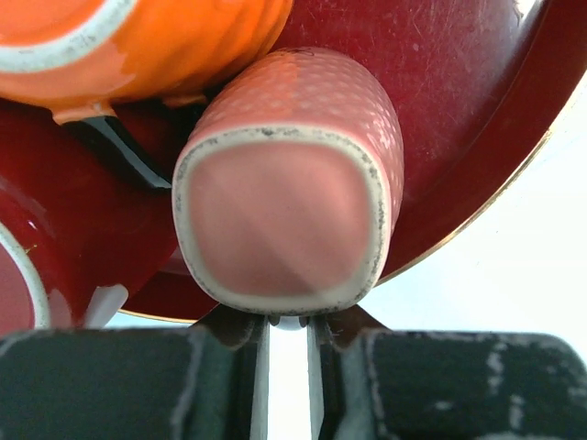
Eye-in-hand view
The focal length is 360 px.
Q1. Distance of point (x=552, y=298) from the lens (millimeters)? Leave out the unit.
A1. 169

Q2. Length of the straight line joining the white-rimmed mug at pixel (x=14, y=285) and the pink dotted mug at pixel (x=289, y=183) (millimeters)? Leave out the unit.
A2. 69

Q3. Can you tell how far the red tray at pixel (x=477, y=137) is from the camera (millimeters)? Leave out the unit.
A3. 136

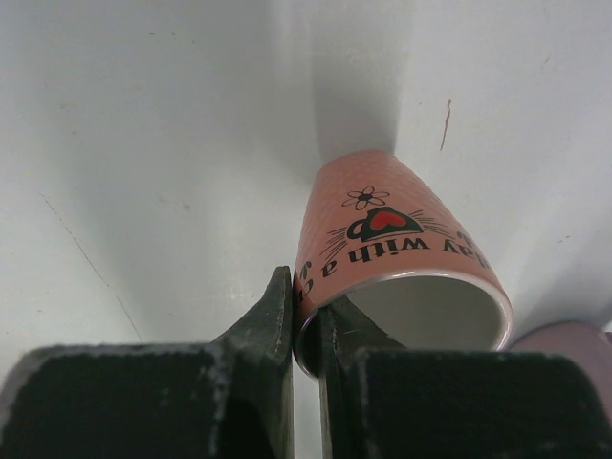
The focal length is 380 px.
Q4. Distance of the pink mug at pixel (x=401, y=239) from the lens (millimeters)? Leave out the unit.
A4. 112

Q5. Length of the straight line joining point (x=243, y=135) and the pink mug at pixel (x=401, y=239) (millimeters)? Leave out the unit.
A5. 102

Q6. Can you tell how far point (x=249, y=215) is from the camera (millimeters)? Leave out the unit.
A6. 208

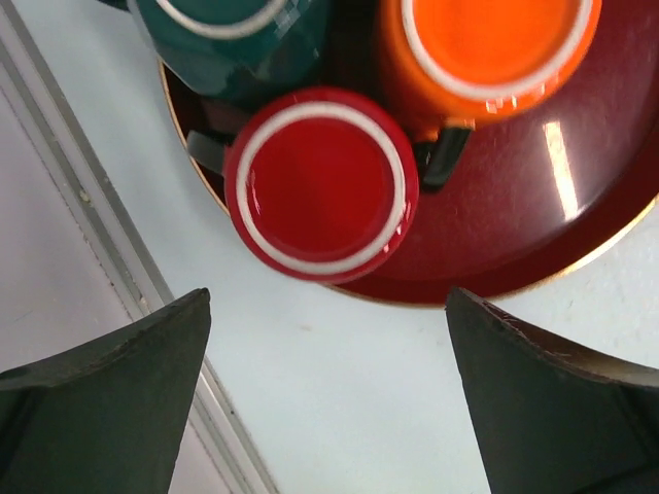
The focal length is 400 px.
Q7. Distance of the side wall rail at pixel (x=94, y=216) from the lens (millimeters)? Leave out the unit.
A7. 292

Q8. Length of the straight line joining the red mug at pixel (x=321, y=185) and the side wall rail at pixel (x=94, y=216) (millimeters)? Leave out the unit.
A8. 214

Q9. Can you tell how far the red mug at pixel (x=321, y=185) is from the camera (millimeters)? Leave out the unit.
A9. 162

